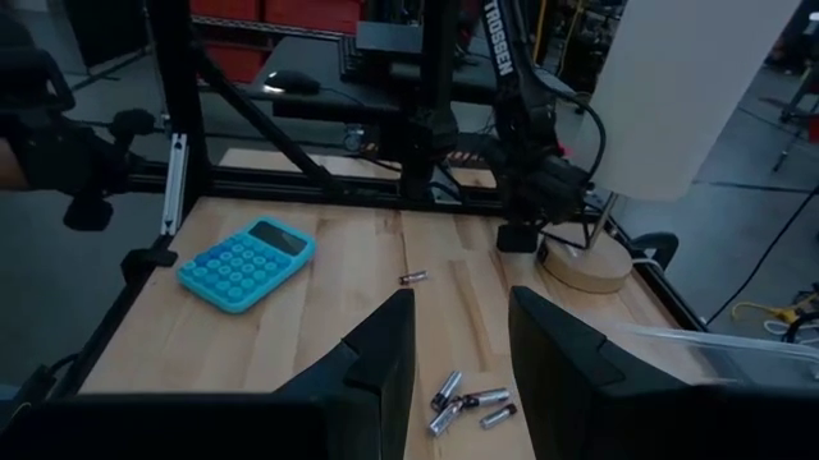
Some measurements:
In the end effector frame, the vertical misalignment between the approach axis and the black-and-silver battery near (444, 394) is 10.1 inches down.
The approach depth from the fingertips to the silver battery near (439, 423) is about 8.7 inches.
Seen from the wrist camera, the silver battery near (439, 423) sits off the gripper axis vertically, at 10.5 inches down.
